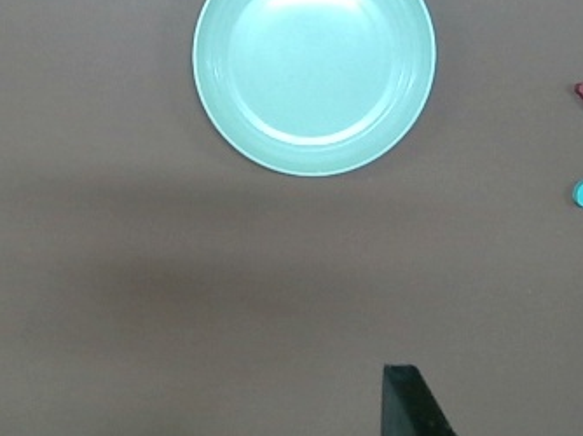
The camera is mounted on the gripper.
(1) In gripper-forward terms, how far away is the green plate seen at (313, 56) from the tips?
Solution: 16.4 inches along the approach axis.
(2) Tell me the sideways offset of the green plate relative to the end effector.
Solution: Roughly 3.2 inches right for the green plate.
